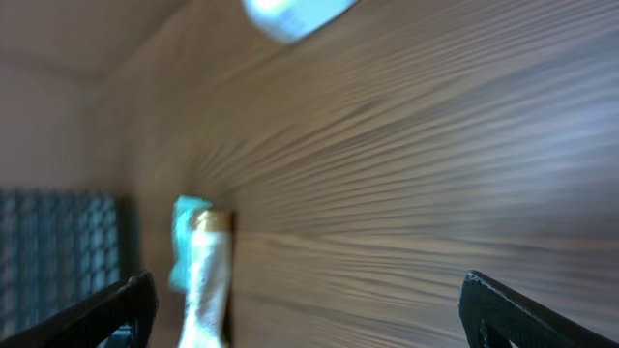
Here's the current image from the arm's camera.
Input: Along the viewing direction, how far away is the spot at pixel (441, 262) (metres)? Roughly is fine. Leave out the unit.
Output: 0.24
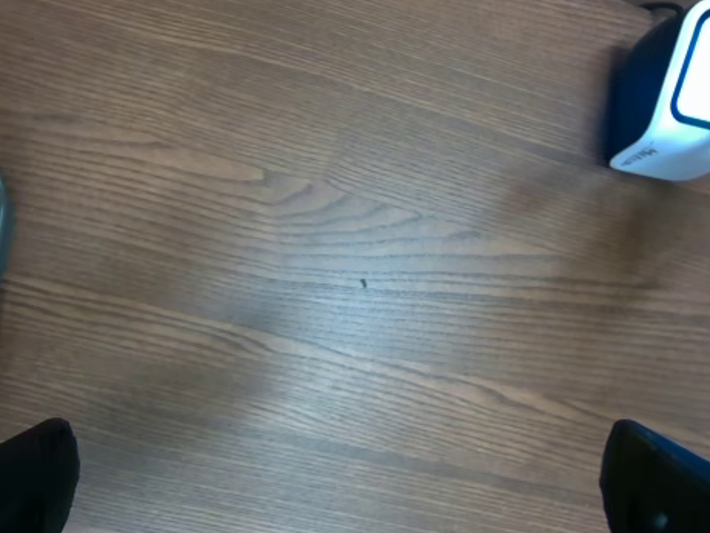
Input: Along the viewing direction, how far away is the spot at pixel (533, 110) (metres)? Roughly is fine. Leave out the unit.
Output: 0.45
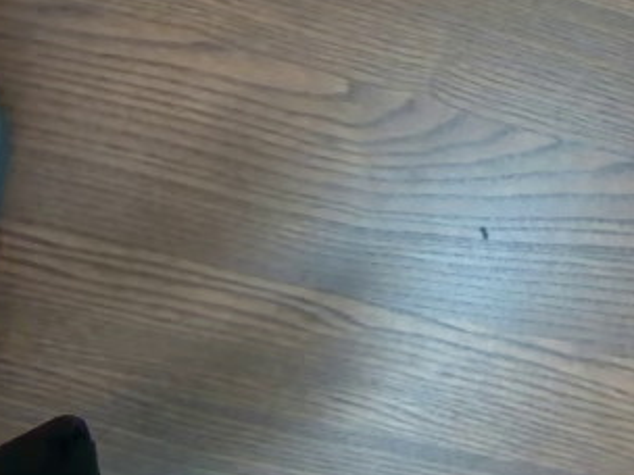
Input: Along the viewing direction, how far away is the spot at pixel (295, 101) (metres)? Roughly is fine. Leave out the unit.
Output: 0.39
